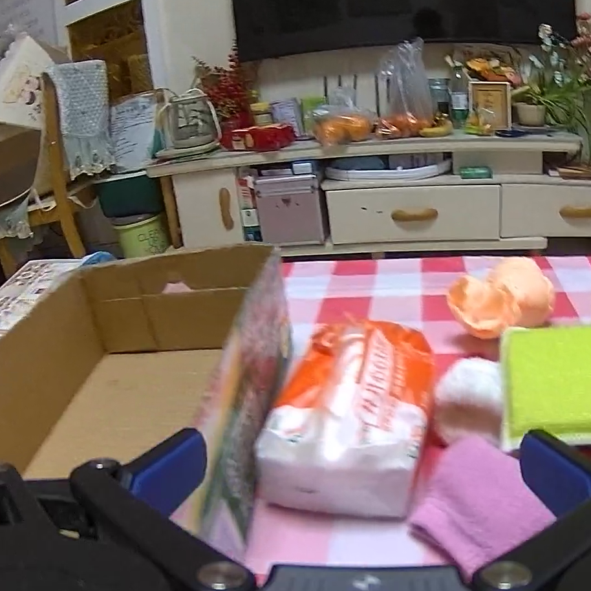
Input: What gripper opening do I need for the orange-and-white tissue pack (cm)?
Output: 9.3 cm
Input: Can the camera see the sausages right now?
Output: no
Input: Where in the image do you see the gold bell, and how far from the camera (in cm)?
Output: No gold bell in view, so I can't say.
